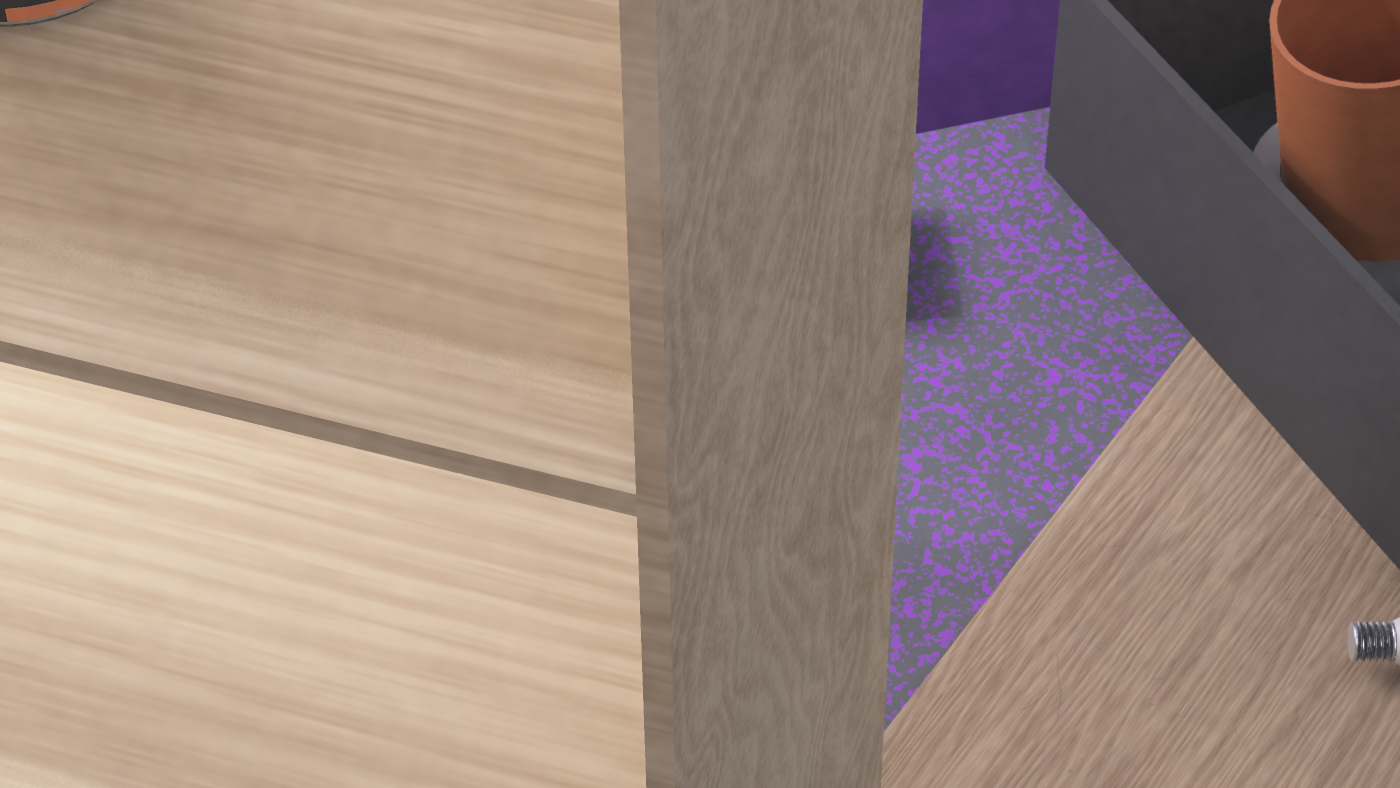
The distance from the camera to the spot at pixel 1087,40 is 1.45 metres.
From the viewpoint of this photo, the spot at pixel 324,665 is 1.02 metres away.
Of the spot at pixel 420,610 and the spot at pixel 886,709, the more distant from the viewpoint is the spot at pixel 886,709.
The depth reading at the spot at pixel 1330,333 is 1.34 metres.
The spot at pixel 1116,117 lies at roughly 1.45 metres from the camera.
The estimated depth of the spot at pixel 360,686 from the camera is 1.02 metres.
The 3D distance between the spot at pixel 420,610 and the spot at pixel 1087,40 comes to 0.54 metres.
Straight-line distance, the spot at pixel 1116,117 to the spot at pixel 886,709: 0.31 metres.
